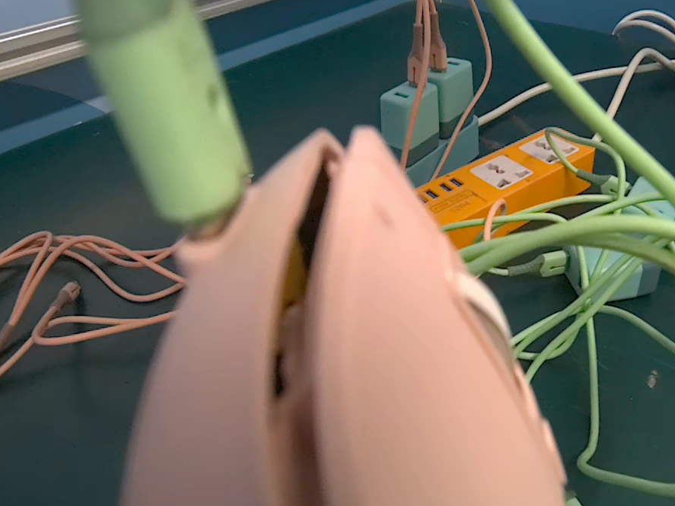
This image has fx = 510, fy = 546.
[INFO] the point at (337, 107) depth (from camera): 50 cm
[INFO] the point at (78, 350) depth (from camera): 31 cm
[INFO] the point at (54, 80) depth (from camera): 55 cm
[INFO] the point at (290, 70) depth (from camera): 58 cm
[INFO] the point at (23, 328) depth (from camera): 33 cm
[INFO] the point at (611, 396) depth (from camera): 23 cm
